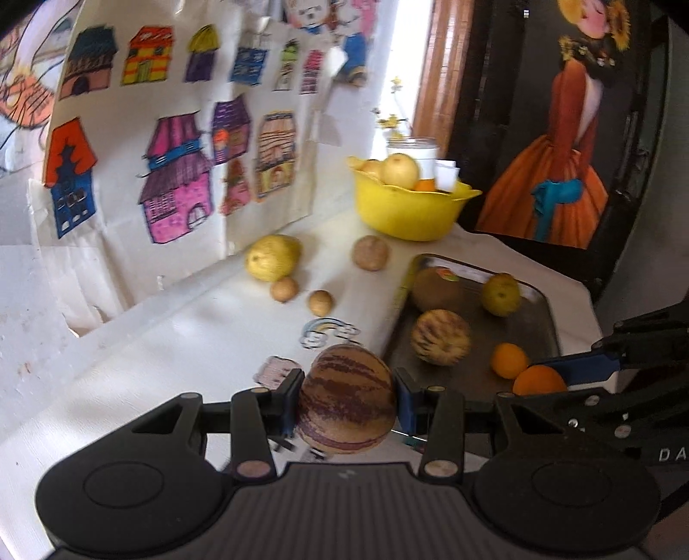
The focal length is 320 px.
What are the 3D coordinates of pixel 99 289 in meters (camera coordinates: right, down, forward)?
(-0.188, -0.007, 0.189)

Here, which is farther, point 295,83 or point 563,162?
point 563,162

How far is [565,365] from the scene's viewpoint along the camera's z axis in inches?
5.80

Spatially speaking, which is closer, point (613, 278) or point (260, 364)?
point (260, 364)

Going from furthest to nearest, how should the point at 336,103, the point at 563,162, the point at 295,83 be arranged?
the point at 563,162 → the point at 336,103 → the point at 295,83

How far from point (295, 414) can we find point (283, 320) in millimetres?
198

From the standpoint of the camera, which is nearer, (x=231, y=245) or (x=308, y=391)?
(x=308, y=391)

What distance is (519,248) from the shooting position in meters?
0.933

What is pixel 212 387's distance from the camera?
22.9 cm

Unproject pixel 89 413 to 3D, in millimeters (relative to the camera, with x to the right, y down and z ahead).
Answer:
(-200, 89, 175)

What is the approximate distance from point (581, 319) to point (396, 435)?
375 millimetres

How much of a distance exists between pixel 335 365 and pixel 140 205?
0.691ft

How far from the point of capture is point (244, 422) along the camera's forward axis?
3.23 inches

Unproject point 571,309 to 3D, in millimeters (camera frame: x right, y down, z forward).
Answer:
(355, 17, 417)

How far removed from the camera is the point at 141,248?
22.5 centimetres

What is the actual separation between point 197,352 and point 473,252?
1.472ft

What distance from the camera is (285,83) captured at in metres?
0.299

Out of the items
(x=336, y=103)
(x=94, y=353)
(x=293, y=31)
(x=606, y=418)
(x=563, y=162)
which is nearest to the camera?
(x=606, y=418)

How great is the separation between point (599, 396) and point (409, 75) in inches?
23.87

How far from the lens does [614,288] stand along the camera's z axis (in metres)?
1.210

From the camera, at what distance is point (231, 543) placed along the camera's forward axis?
0.036 meters

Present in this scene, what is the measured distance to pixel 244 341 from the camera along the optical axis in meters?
0.277

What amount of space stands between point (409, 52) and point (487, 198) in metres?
0.476
